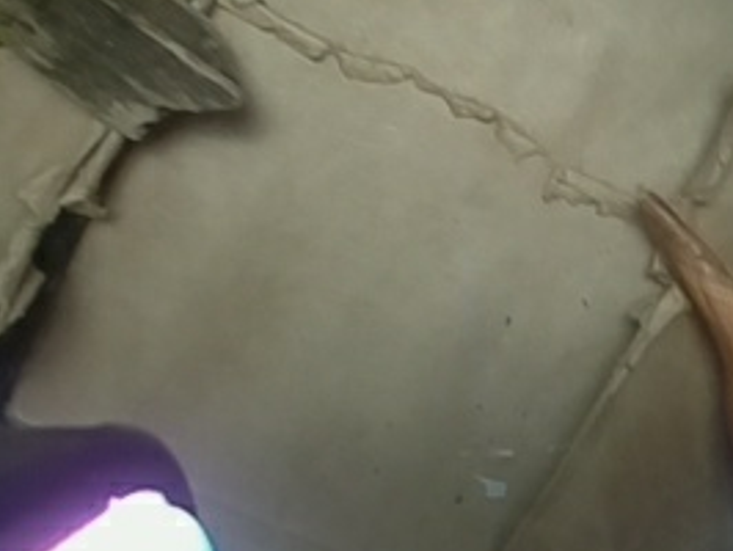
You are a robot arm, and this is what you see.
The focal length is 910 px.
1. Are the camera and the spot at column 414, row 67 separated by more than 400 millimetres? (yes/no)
No
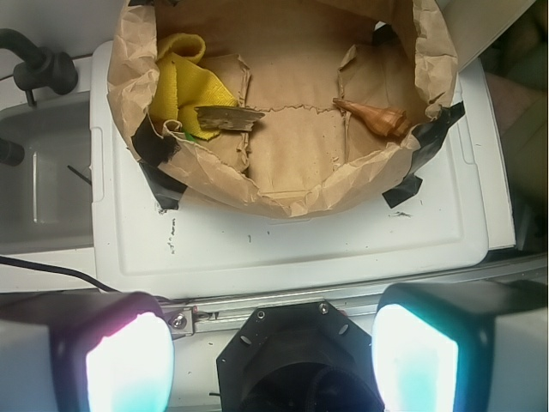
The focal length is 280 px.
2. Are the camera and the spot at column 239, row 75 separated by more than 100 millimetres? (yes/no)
Yes
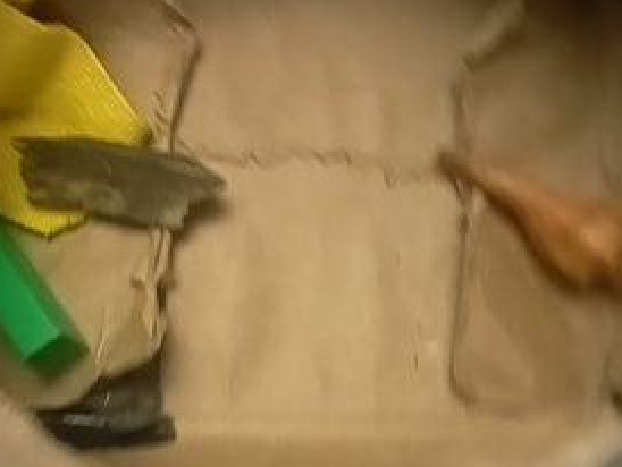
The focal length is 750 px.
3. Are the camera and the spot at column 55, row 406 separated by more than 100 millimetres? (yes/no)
Yes
